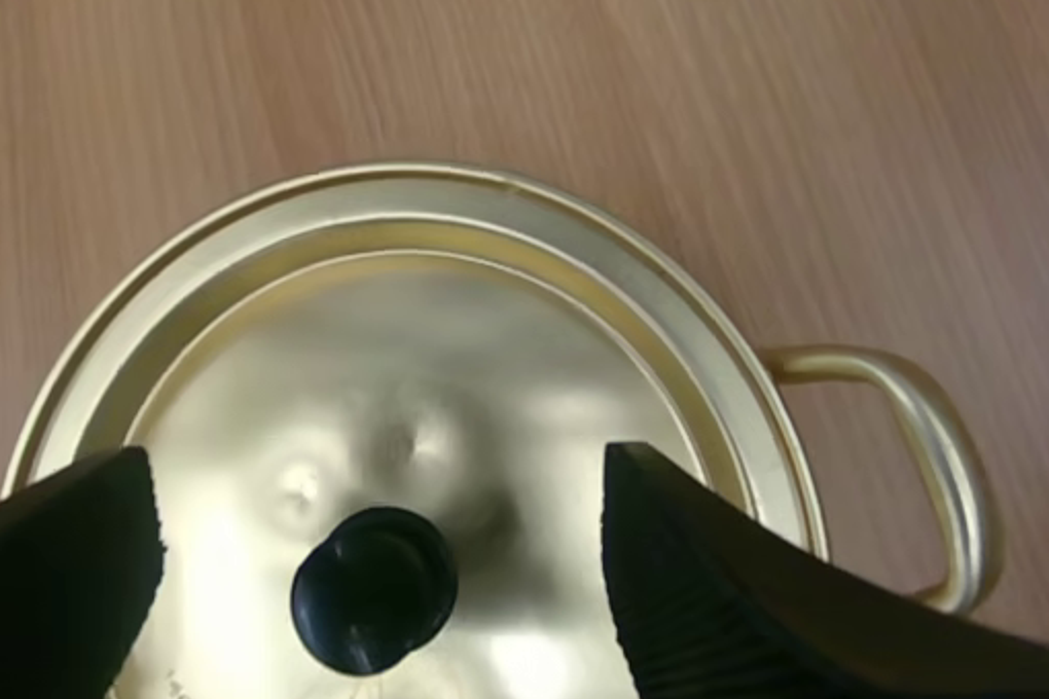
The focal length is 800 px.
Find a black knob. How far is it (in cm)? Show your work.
Location: (373, 589)
Opposite edges: (312, 655), (437, 530)
Apparent span = sqrt((437 - 312)^2 + (655 - 530)^2) = 177 px
Physical span ≈ 3.2 cm
Depth = focal length * physical span / apparent span = 800 * 3.2 / 177 = 14.5 cm
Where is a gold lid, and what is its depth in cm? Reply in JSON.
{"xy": [412, 366], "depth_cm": 18.0}
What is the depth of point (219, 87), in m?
0.274
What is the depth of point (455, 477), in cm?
17.4
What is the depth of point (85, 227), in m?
0.270
